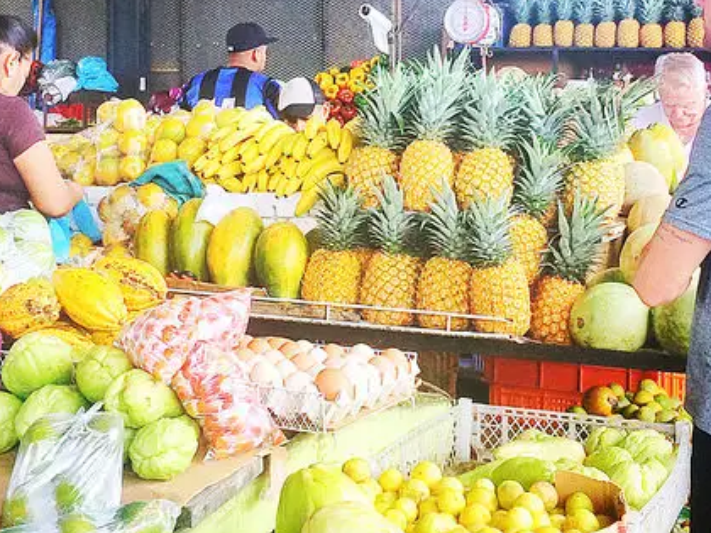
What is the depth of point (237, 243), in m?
3.811
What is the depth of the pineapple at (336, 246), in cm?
364.6
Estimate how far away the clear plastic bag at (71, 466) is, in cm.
182.4
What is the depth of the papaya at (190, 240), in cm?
395.3
